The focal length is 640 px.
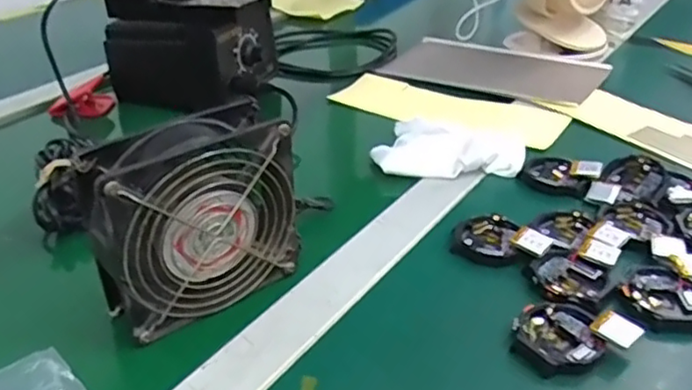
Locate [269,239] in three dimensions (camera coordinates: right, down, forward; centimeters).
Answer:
(-5.1, 2.9, 42.3)

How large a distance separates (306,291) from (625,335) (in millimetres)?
195

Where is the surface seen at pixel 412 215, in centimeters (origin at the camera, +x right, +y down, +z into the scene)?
(5.2, 1.6, 50.0)

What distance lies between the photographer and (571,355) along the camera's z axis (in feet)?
1.210

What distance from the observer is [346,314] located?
40.6 cm

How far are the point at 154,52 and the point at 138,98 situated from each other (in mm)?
58

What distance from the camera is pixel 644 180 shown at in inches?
20.07

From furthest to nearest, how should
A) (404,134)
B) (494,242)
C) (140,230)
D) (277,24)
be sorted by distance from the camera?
(277,24) → (404,134) → (494,242) → (140,230)

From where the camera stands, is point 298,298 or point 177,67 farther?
point 177,67

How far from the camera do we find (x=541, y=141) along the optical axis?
671 millimetres

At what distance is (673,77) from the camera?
74.5cm

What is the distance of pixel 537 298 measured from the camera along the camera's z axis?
414 millimetres

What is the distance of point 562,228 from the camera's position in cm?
48.0

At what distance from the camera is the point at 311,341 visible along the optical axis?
382 millimetres

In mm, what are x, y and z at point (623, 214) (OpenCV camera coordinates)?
(213, 15, 492)

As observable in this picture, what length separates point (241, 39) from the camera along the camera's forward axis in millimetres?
678

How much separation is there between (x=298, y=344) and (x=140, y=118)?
0.417 metres

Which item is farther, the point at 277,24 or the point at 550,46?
the point at 277,24

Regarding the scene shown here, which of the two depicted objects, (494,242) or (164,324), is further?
(494,242)

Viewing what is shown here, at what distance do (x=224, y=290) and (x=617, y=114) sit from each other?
453 mm

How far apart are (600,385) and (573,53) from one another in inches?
20.28

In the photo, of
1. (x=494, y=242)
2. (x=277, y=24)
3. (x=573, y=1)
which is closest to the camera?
(x=494, y=242)

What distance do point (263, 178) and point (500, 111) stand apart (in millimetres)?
376
